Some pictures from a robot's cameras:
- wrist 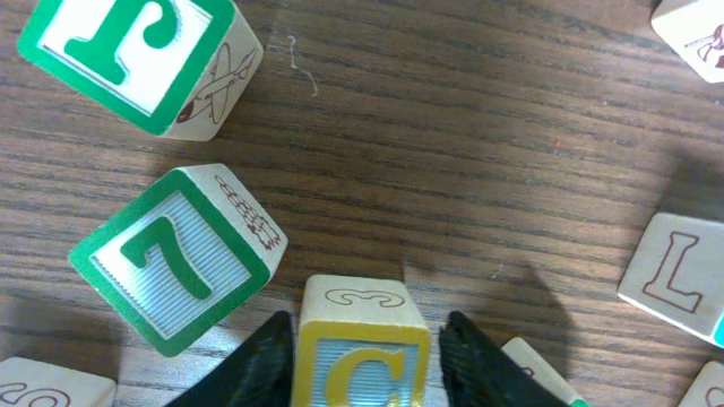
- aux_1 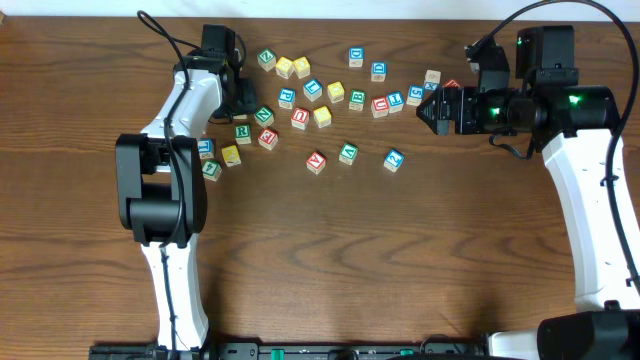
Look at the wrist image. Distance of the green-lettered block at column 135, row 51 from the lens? about 68 millimetres
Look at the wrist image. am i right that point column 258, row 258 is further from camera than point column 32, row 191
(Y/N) N
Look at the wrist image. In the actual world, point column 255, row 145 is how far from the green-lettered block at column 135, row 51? about 38 millimetres
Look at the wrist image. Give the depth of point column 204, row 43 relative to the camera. about 69 millimetres
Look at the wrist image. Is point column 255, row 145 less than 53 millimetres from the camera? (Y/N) N
